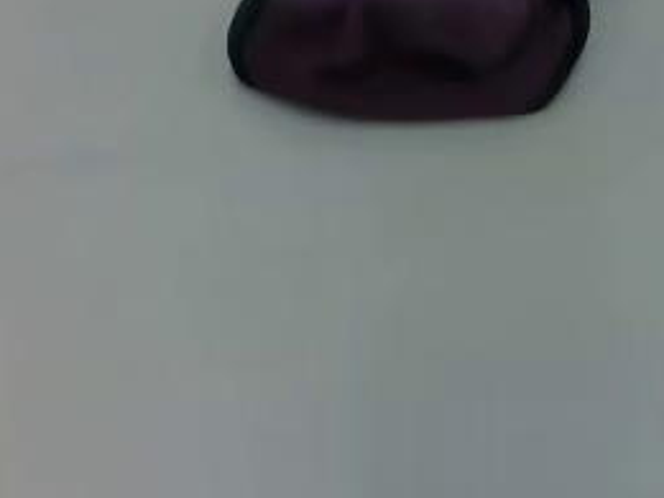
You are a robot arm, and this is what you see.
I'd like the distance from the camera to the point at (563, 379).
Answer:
20.8 in or so.
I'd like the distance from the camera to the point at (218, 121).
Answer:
23.1 in or so.
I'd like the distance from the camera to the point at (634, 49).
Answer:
23.6 in or so.
